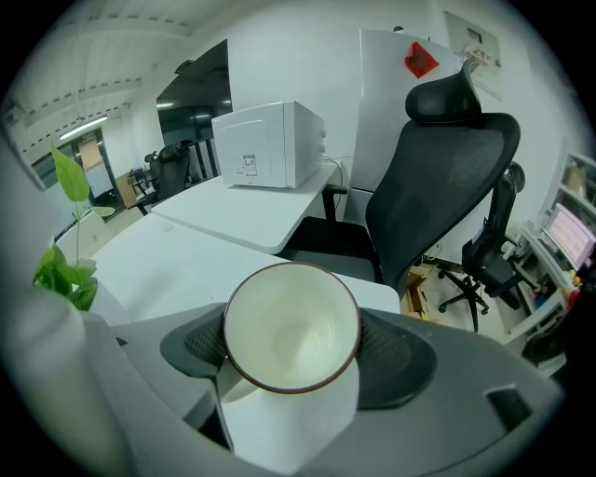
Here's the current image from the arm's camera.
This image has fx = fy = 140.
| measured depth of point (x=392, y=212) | 0.413 m |
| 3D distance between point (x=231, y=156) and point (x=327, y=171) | 0.468 m |
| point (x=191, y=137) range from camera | 0.966 m |
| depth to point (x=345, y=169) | 1.086 m |
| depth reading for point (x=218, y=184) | 0.550 m |
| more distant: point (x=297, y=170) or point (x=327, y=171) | point (x=327, y=171) |
